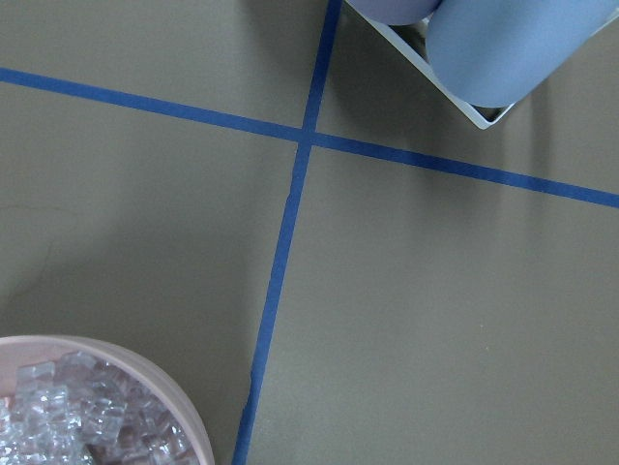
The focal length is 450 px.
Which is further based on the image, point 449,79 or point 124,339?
point 124,339

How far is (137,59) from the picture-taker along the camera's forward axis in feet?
1.10

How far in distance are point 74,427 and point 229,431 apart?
105 millimetres

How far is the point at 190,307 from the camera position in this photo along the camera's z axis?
0.33 metres

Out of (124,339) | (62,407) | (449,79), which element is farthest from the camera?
(124,339)

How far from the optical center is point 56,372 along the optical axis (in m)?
0.29

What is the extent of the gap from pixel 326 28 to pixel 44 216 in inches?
9.98

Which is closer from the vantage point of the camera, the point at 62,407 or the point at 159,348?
the point at 62,407

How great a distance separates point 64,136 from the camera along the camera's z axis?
333 mm

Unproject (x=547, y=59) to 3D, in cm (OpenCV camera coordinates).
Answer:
(12.2, -8.8, 22.9)

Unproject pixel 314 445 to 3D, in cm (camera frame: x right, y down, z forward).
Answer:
(0.3, 15.9, 33.3)

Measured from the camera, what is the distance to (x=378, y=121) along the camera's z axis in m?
0.34

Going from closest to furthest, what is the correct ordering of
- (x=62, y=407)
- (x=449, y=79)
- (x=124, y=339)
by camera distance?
(x=449, y=79) → (x=62, y=407) → (x=124, y=339)

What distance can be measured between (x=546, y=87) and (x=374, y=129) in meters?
0.14

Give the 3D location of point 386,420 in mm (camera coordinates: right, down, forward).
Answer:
(57, 142, 334)

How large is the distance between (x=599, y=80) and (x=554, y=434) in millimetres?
270

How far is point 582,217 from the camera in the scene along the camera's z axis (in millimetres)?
338

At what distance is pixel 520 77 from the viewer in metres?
0.24

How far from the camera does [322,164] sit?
0.34 m

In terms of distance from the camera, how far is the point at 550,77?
13.35 inches

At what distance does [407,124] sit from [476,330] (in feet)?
0.54

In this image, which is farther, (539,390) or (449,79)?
(539,390)
